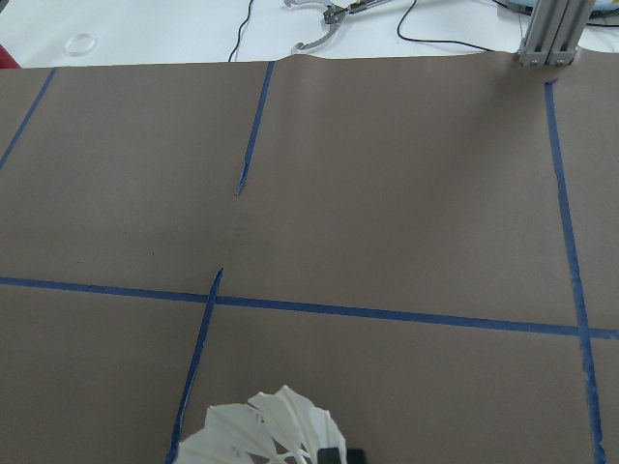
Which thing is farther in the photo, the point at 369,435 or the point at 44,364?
the point at 44,364

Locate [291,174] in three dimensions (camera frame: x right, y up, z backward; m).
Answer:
(-0.023, 0.086, -0.588)

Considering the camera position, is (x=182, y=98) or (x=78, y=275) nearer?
(x=78, y=275)

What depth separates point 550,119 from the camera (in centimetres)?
56.2

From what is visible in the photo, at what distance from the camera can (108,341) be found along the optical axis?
0.518m

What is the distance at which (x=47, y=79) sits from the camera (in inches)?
30.21

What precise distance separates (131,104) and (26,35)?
43.6 centimetres

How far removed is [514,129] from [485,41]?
0.709 ft

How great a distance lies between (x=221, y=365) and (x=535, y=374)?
1.017 ft

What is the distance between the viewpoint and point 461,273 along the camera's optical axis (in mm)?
487

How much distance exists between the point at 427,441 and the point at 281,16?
0.724 m

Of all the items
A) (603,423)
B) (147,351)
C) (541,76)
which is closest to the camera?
(603,423)

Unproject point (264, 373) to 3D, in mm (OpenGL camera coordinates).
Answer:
(-46, -138, -471)

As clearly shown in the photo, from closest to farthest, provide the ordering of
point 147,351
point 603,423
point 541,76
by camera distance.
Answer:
point 603,423
point 147,351
point 541,76

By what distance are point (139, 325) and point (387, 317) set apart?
0.918 ft

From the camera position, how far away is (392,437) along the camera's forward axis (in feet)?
1.390

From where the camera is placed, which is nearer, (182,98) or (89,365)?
(89,365)

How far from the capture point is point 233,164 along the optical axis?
0.613m

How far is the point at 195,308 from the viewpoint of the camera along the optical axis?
52.0 centimetres

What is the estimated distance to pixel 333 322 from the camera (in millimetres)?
486

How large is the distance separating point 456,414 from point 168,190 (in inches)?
17.24

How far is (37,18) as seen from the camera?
954 mm

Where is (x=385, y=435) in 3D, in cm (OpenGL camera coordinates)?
(7.1, -18.2, -42.5)
